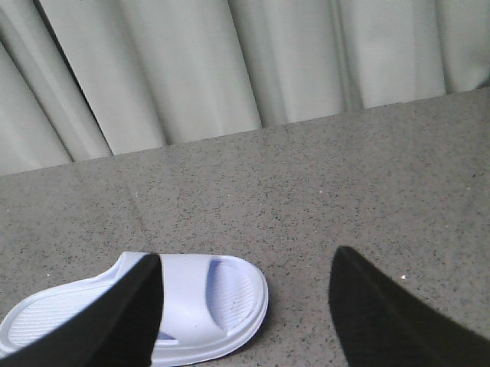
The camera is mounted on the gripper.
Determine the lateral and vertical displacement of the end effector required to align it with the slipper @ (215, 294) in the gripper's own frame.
left: 2.6cm; down: 13.9cm

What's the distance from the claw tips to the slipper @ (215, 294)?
22.0cm

